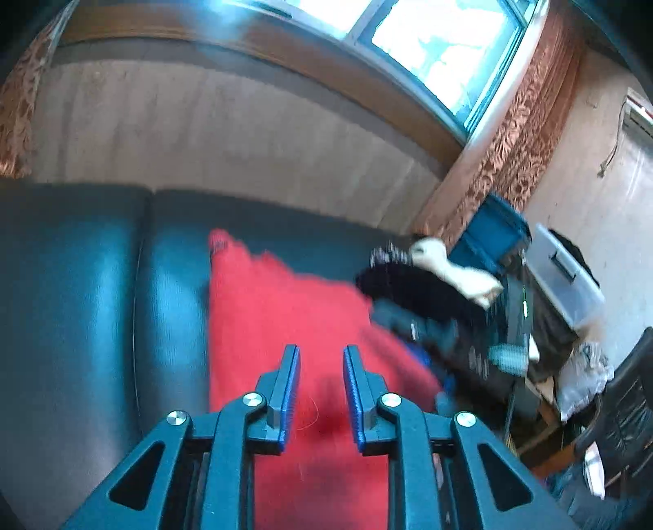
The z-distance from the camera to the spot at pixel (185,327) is 22.0 cm.
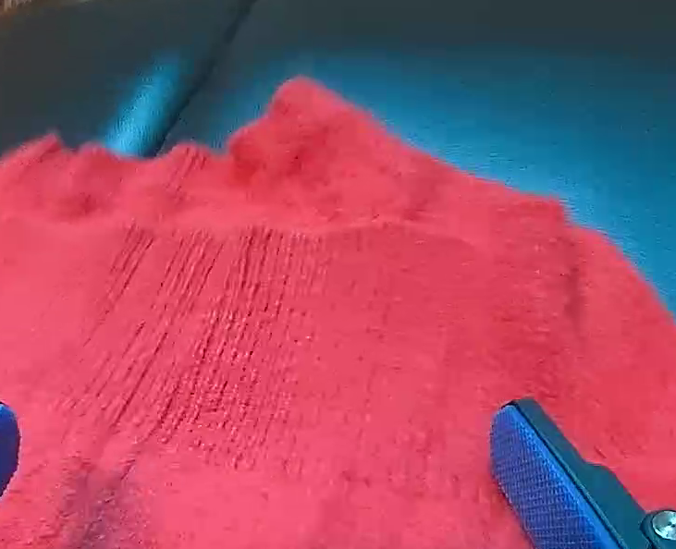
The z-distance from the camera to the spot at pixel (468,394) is 13.3 cm.
